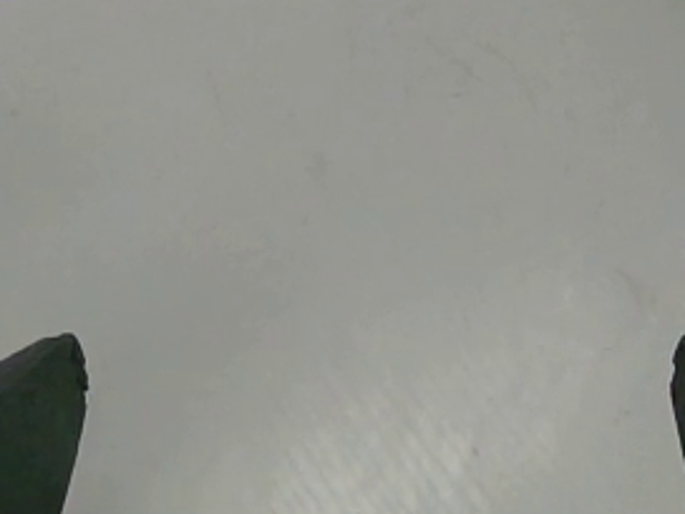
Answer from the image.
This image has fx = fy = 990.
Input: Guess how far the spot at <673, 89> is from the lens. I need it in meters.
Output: ~0.427 meters
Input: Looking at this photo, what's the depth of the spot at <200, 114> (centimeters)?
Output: ~39.4 centimeters
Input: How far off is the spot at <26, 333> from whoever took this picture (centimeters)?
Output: ~35.9 centimeters
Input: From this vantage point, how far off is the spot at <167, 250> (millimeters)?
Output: ~375 millimeters
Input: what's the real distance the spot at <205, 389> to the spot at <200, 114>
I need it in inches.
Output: ~4.3 inches
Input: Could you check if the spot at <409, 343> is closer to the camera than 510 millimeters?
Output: Yes
